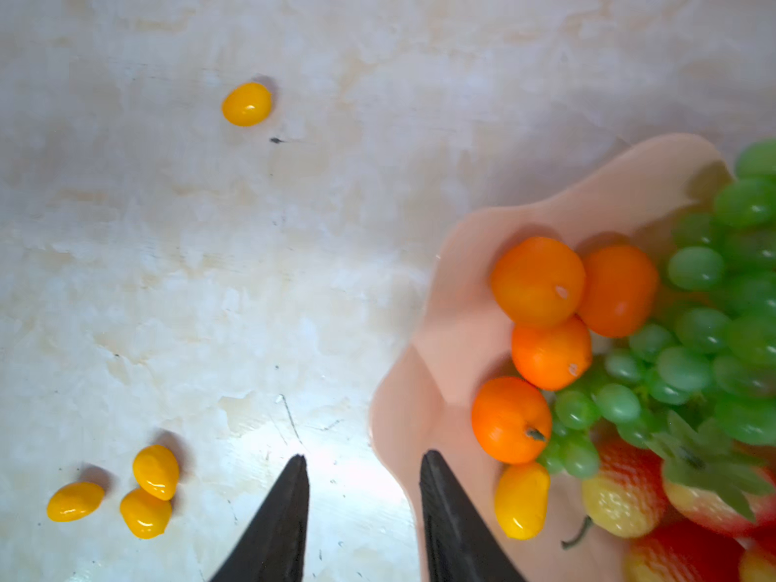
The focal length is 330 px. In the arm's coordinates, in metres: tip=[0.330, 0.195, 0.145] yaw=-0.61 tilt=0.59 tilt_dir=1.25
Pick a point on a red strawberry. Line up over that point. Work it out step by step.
Red strawberry: at (681, 560)
Where the gripper would land: (396, 406)
Error right in the picture ≈ 0.134 m
Error up in the picture ≈ -0.063 m
Picture right, in the arm's axes = (cos(yaw), sin(yaw)) = (cos(-0.61), sin(-0.61)) = (0.820, -0.573)
Picture up, in the arm's axes = (-sin(yaw), cos(yaw)) = (0.573, 0.820)
Move = error right × picture right + error up × picture up = 0.134 × (0.820, -0.573) + (-0.063) × (0.573, 0.820) = (0.074, -0.128) m
Target = tip + move = (0.330, 0.195) + (0.074, -0.128) = (0.404, 0.067) m
Length of the move = √(0.074² + (-0.128)²) = 0.148 m
Lined up before moving (within 0.02 m)? 0.148 ≥ 0.02, so no
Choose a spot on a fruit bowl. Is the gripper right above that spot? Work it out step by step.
Fruit bowl: at (668, 174)
Where the gripper would land: (396, 406)
Error right in the picture ≈ 0.126 m
Error up in the picture ≈ 0.105 m
Picture right, in the arm's axes = (cos(yaw), sin(yaw)) = (cos(-0.61), sin(-0.61)) = (0.820, -0.573)
Picture up, in the arm's axes = (-sin(yaw), cos(yaw)) = (0.573, 0.820)
Move = error right × picture right + error up × picture up = 0.126 × (0.820, -0.573) + 0.105 × (0.573, 0.820) = (0.163, 0.014) m
Target = tip + move = (0.330, 0.195) + (0.163, 0.014) = (0.493, 0.209) m
Length of the move = √(0.163² + 0.014²) = 0.164 m
Lined up (within 0.02 m)? 0.164 ≥ 0.02, so no
